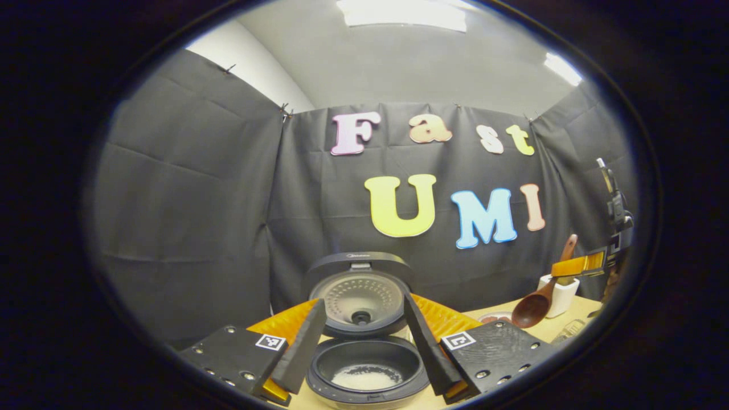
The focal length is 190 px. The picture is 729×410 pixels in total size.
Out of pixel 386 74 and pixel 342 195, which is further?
pixel 386 74

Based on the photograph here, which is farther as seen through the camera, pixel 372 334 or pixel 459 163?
pixel 459 163

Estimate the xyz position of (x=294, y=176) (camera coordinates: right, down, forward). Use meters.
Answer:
(-0.404, -0.205, 0.988)

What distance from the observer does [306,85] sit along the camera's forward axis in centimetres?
218.6

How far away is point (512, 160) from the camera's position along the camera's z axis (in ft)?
2.773

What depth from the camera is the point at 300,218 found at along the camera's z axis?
0.915 metres

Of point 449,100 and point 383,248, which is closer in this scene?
point 383,248

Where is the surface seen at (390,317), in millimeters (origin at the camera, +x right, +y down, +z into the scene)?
(58, 270, 324)

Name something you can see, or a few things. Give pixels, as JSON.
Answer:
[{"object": "black rice cooker", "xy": [364, 364]}, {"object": "white chopstick holder", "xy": [561, 293]}, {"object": "spoon", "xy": [535, 307]}]

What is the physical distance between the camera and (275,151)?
103.8 centimetres

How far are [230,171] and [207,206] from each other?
0.801 feet

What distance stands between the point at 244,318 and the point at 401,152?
128.6cm

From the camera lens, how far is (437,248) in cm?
79.9

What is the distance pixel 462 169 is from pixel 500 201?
300mm

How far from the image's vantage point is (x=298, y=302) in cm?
81.8

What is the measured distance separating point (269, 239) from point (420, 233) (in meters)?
0.787

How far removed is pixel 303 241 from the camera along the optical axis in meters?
0.885

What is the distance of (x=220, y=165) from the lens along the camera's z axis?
2.091 feet
